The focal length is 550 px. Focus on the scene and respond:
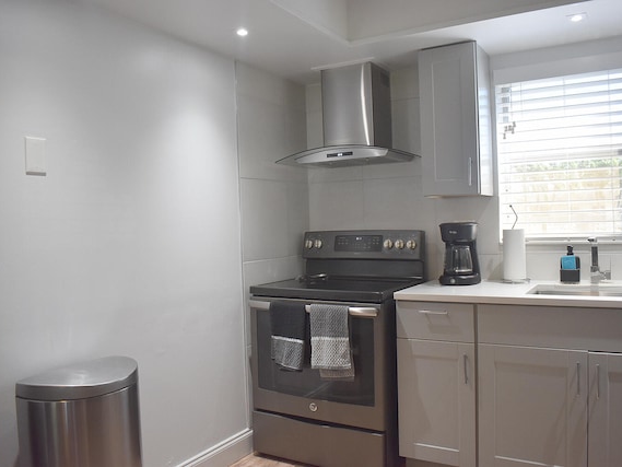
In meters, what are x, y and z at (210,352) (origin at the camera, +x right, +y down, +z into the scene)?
(-0.50, 0.59, 2.75)

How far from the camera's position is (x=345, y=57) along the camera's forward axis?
299 cm

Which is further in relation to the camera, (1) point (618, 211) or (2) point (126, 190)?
(1) point (618, 211)

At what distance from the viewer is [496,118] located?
9.89 ft

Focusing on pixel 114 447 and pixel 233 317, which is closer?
pixel 114 447

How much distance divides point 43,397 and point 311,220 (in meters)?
2.12

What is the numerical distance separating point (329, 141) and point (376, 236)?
62 cm

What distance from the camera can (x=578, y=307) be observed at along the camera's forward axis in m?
2.22

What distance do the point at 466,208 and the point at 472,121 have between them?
53 cm

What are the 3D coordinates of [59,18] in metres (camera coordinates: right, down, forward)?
(-0.93, -0.79, 2.05)

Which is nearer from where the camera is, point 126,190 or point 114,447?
point 114,447

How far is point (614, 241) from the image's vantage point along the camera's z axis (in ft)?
8.92

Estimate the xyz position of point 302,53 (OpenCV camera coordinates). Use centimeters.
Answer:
(-5, -94, 288)

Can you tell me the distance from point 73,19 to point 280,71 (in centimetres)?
134

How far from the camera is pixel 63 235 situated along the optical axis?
2051mm

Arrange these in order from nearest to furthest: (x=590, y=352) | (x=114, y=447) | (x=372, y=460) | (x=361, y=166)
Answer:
(x=114, y=447), (x=590, y=352), (x=372, y=460), (x=361, y=166)

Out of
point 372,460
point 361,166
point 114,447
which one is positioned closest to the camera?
point 114,447

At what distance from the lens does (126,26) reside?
232 cm

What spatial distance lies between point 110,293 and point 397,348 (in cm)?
130

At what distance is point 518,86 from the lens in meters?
2.97

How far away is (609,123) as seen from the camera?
9.05 ft

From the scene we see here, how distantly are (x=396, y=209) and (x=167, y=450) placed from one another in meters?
1.79

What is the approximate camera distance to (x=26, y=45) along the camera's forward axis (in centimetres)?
193
